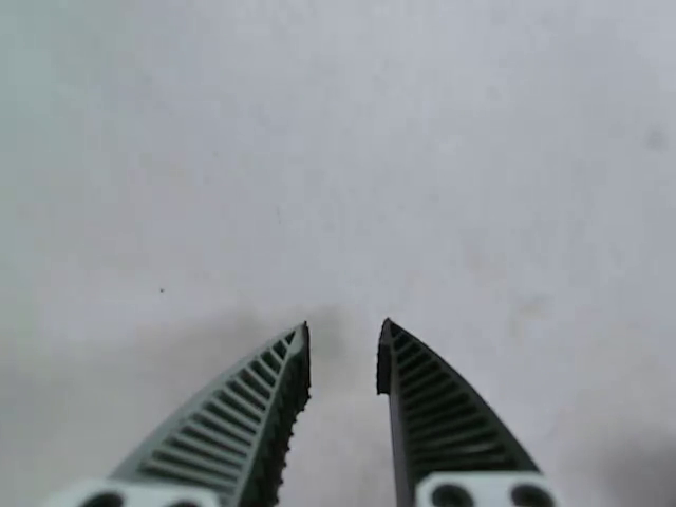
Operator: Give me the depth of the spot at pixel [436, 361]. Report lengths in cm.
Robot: 10.2 centimetres
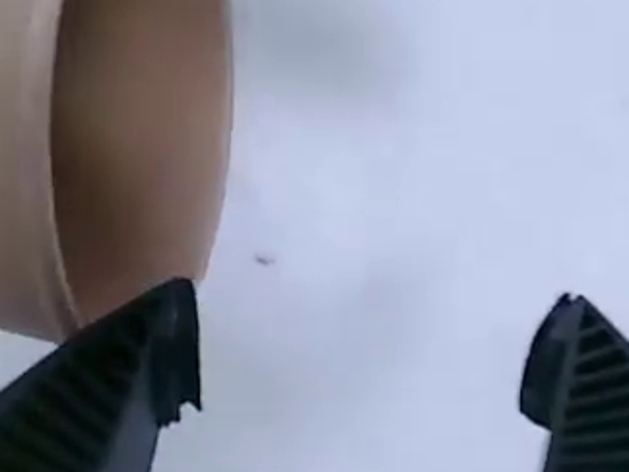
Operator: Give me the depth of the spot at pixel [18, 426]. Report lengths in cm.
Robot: 9.9 centimetres
